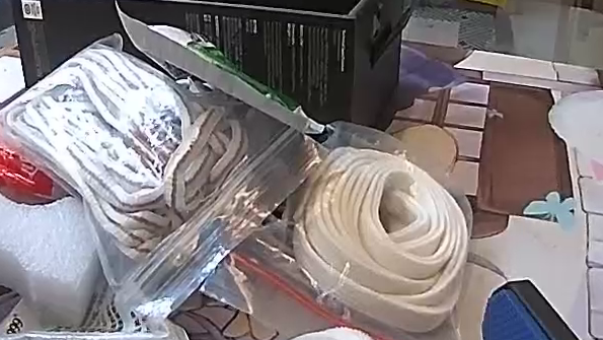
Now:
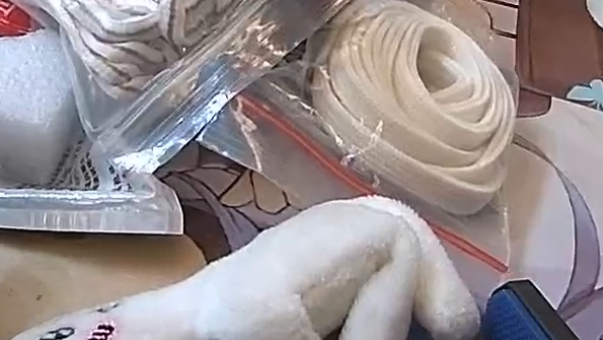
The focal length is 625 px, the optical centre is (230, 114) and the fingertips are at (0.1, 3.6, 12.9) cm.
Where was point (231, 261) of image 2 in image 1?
out of view
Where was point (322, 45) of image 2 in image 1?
[298, 203]
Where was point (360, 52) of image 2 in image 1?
[329, 207]
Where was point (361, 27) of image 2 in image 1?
[330, 184]
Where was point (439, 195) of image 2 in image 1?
[400, 319]
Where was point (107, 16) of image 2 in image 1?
[121, 190]
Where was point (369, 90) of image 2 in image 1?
[337, 240]
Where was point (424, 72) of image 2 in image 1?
[387, 214]
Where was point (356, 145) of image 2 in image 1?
[328, 285]
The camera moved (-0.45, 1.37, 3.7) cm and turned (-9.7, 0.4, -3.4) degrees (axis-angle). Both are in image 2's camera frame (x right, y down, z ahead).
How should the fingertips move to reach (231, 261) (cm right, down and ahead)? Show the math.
Match in image 1: out of view, so can't triangulate
Depth by eye ≈ 10.6 cm
Right of the camera = (x - centre x) · depth / focal length = (231 - 230) · 10.6 / 625 = 0.0 cm
Down from the camera = (y - centre y) · depth / focal length = (261 - 114) · 10.6 / 625 = 2.5 cm
From the fingertips = (right, down, depth) - fingertips = (0.0, 2.5, 10.6) - (0.1, 3.6, 12.9) = (-0.1, -1.1, -2.3) cm
Between the fingers? maybe
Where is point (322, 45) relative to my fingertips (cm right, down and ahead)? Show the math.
Match in image 1: (298, 203)
Lens distortion: small
Corrected for the turn = (298, 203) rotated by (9.7, -0.4, 3.4) degrees = (291, 100)
Shift in y = 100 - 45 = 55 px
Pixels from centre = 100 - 114 = -14 px
Depth = (focal length · move down - pixels from centre · move ahead) / shift = (625 · 1.37 - (-14) · 3.7) / 55 = (856.25 - (-51.8)) / 55 = 908.05 / 55 = 16.5 cm
Right of the camera = (x - centre x) · depth / focal length = (322 - 230) · 16.5 / 625 = 2.4 cm
Down from the camera = (y - centre y) · depth / focal length = (45 - 114) · 16.5 / 625 = -1.8 cm
From the fingertips = (right, down, depth) - fingertips = (2.4, -1.8, 16.5) - (0.1, 3.6, 12.9) = (2.3, -5.4, 3.6) cm
Between the fingers? no
